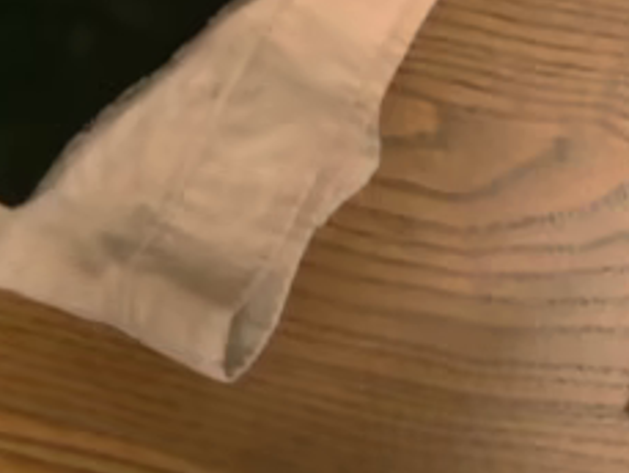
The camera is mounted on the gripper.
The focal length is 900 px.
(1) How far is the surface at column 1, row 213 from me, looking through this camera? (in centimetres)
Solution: About 21.6 centimetres.
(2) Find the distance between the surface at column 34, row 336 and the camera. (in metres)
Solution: 0.282 metres from the camera.
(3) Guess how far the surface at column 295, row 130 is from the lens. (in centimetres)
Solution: Its depth is about 21.3 centimetres.
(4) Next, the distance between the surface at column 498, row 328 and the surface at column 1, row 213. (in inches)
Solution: Around 5.6 inches, point to point.
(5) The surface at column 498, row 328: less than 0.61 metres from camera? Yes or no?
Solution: yes
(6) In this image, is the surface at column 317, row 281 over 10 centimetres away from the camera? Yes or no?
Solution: yes
